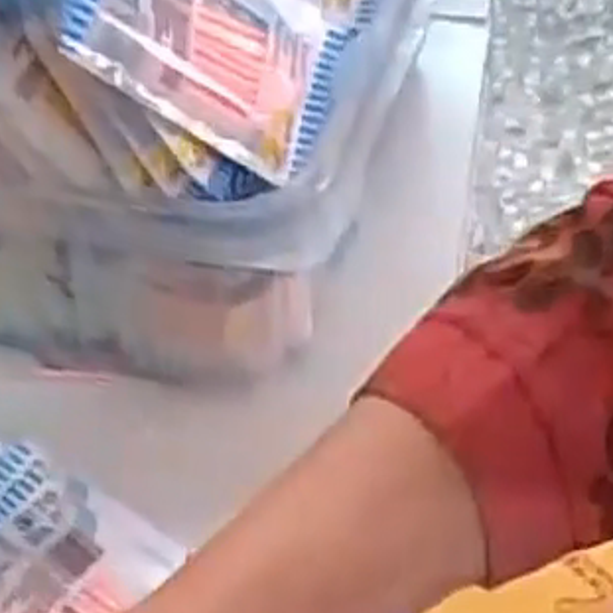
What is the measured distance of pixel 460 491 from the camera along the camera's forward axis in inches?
12.43

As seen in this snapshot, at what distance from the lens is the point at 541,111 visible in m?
1.90

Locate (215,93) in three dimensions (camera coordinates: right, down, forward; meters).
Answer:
(-0.030, -0.071, 0.448)

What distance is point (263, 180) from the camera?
1.517 feet

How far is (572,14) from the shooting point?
2118 millimetres

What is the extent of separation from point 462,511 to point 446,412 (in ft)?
0.08

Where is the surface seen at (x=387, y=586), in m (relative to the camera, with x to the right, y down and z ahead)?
(0.019, 0.067, 0.308)

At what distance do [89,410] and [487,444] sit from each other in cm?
28.0

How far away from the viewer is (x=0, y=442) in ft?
1.62

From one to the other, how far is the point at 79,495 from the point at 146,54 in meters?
0.16

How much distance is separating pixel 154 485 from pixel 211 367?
78mm

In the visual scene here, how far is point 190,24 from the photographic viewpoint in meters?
0.44

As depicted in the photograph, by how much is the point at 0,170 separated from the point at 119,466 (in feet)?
0.52

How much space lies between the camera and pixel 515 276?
343 mm

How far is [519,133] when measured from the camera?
1865mm

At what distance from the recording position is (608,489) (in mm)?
347

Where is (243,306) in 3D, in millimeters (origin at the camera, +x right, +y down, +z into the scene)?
(-23, 0, 488)

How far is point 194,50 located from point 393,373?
0.16 meters
